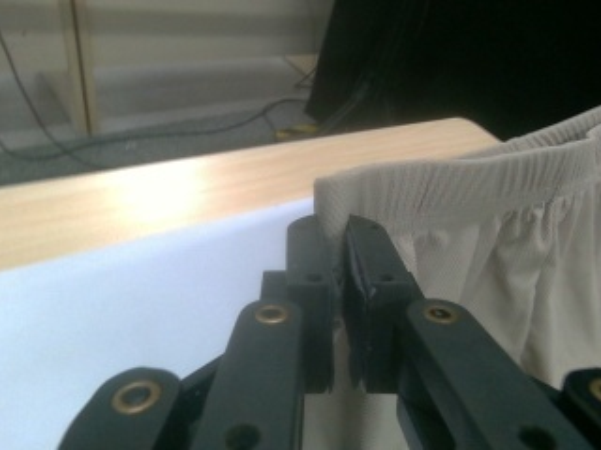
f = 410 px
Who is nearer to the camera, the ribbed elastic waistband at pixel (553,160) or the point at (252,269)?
The ribbed elastic waistband at pixel (553,160)
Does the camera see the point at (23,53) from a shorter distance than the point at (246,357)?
No
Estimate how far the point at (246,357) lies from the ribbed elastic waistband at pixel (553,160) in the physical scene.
About 163mm
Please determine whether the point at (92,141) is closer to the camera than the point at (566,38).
No
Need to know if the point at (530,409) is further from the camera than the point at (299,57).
No
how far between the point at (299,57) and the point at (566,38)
About 1136mm
